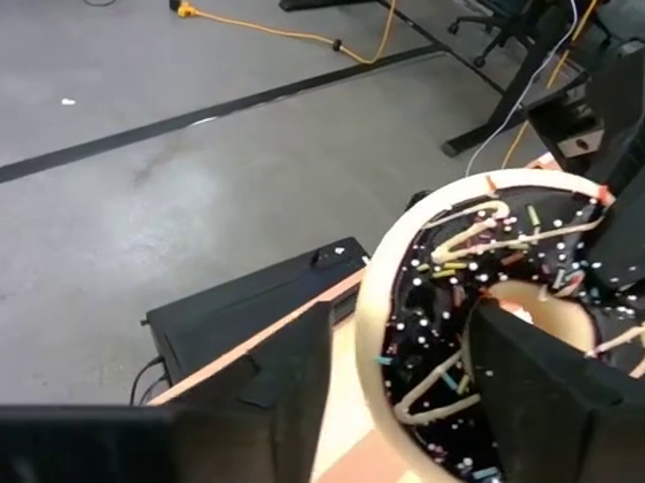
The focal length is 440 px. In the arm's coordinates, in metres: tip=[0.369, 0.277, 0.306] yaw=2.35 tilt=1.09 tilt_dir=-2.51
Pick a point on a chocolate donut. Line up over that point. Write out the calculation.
Chocolate donut: at (434, 311)
Spot straight below the gripper: (405, 322)
Error right in the picture ≈ 0.007 m
Error up in the picture ≈ 0.003 m
Picture right, in the arm's axes = (cos(yaw), sin(yaw)) = (cos(2.35), sin(2.35)) = (-0.703, 0.711)
Picture up, in the arm's axes = (-sin(yaw), cos(yaw)) = (-0.711, -0.703)
Move = error right * picture right + error up * picture up = 0.007 * (-0.703, 0.711) + 0.003 * (-0.711, -0.703) = (-0.007, 0.003) m
Target = tip + move = (0.369, 0.277) + (-0.007, 0.003) = (0.362, 0.280) m
Length of the move = sqrt((-0.007)^2 + 0.003^2) = 0.008 m
Lined up already (within 0.02 m)? 0.008 < 0.02, so yes
